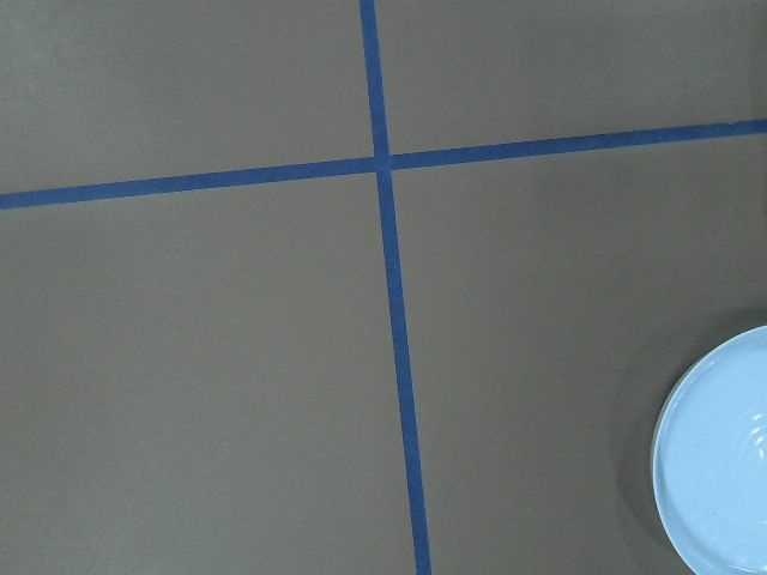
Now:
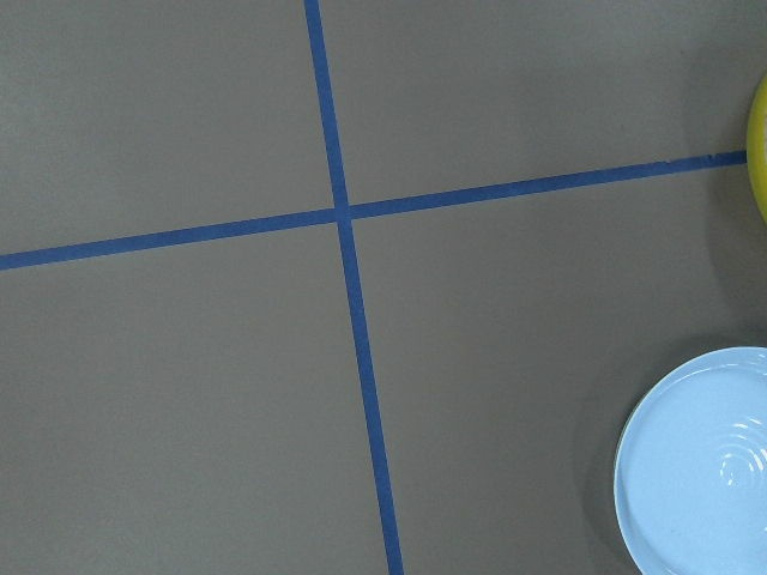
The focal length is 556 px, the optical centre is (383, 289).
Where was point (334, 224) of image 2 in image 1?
[374, 174]
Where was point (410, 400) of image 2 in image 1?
[444, 362]
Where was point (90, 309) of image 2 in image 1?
[115, 252]
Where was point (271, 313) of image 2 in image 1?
[303, 264]
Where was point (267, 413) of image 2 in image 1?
[295, 368]
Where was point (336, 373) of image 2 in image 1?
[368, 330]
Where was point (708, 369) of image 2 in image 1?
[759, 345]
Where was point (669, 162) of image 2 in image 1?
[731, 124]
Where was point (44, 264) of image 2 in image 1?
[69, 202]
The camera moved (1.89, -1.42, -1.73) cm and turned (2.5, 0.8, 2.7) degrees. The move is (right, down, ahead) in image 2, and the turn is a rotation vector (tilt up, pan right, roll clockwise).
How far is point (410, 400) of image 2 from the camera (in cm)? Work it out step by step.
In image 1: (444, 362)
Lens distortion: small
With the camera's turn undone = (444, 362) rotated by (-2.5, -0.8, -2.7) degrees = (440, 384)
Disparity in x = 440 - 410 = 30 px
Pixels from centre = 440 - 383 = 57 px
Depth = (focal length * move right - pixels from centre * move ahead) / disparity = (556 * 1.89 - 57 * (-1.73)) / 30 = (1050.84 - (-98.61)) / 30 = 1149.45 / 30 = 38.3 cm
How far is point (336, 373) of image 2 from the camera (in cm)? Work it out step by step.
In image 1: (368, 330)
Lens distortion: small
With the camera's turn undone = (368, 330) rotated by (-2.5, -0.8, -2.7) degrees = (363, 355)
Disparity in x = 363 - 336 = 27 px
Pixels from centre = 363 - 383 = -20 px
Depth = (focal length * move right - pixels from centre * move ahead) / disparity = (556 * 1.89 - (-20) * (-1.73)) / 27 = (1050.84 - 34.6) / 27 = 1016.24 / 27 = 37.6 cm
